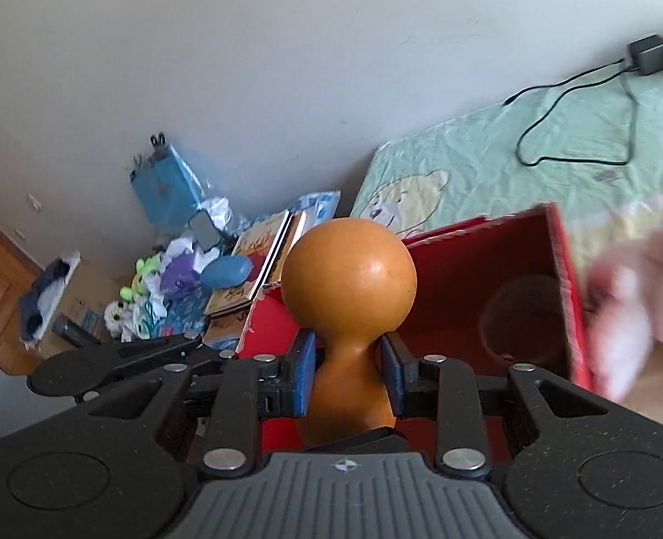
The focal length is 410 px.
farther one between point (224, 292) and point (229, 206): point (229, 206)
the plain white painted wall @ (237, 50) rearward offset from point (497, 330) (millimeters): 348
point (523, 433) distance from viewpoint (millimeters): 71
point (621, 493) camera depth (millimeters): 43
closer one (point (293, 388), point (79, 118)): point (293, 388)
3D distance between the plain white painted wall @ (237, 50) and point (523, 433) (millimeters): 795
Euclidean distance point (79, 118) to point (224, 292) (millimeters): 754
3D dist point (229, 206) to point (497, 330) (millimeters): 823
